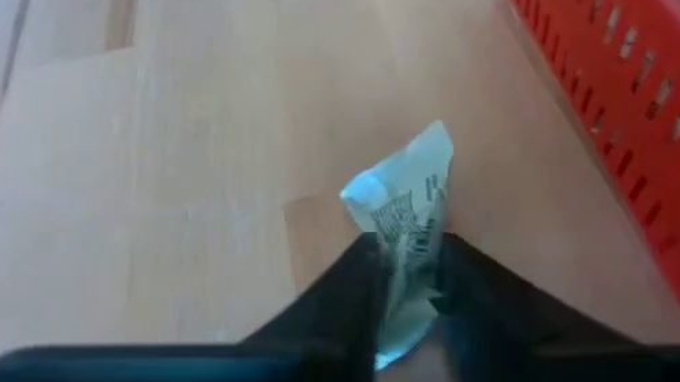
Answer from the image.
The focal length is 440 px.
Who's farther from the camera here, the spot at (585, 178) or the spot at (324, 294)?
the spot at (585, 178)

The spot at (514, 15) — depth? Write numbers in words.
one hundred forty-seven millimetres

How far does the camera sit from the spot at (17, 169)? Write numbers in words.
one hundred thirty-seven millimetres

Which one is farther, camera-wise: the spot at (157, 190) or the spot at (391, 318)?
the spot at (157, 190)

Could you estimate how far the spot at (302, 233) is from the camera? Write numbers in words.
one hundred sixteen millimetres

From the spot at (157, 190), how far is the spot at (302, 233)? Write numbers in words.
forty-five millimetres

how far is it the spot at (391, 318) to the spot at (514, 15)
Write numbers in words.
one hundred thirteen millimetres

